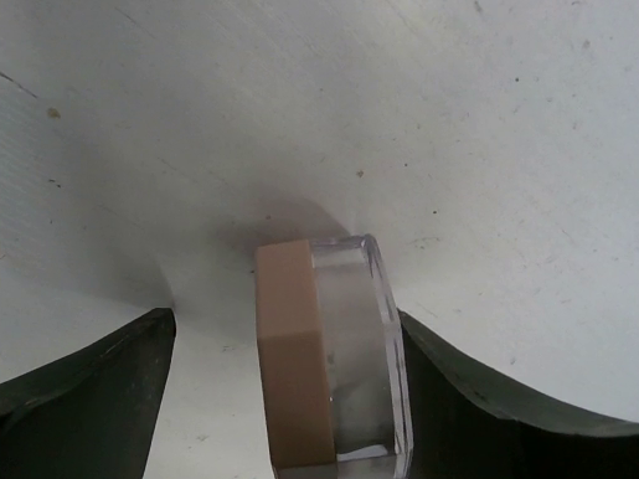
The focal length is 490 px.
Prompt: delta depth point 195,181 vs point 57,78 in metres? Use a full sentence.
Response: In this image, point 195,181 is behind point 57,78 by roughly 0.022 m.

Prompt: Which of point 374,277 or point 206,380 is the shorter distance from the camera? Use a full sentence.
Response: When point 374,277 and point 206,380 are compared by distance to the camera, the closer is point 374,277.

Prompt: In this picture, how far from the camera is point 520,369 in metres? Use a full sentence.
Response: The estimated depth of point 520,369 from the camera is 0.208 m.

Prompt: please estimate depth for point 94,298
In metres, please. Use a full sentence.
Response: In this image, the depth of point 94,298 is roughly 0.142 m.

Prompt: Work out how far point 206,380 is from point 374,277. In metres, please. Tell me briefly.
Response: Straight-line distance, point 206,380 to point 374,277: 0.097 m.

